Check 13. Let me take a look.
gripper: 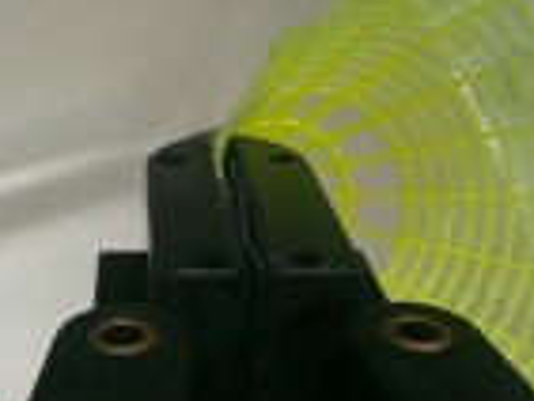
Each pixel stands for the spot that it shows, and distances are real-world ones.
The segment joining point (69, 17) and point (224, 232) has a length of seven inches.
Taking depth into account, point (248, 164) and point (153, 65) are seven inches apart.
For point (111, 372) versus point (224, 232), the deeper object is point (224, 232).
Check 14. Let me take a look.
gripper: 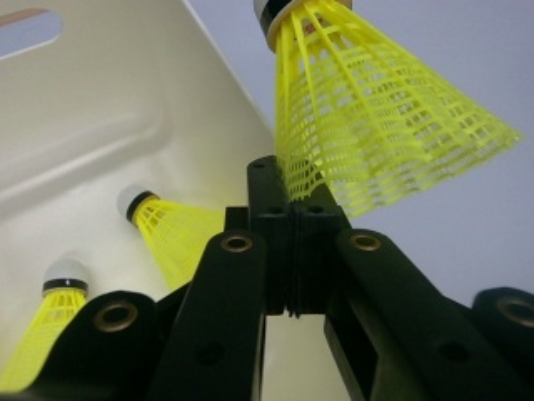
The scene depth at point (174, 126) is eleven inches.
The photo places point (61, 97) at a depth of nine inches.
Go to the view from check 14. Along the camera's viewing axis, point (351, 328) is three inches out.
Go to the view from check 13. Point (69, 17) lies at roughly ten inches from the camera.
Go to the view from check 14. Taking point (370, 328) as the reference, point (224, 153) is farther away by nine inches.
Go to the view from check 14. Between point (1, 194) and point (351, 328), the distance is eleven inches.
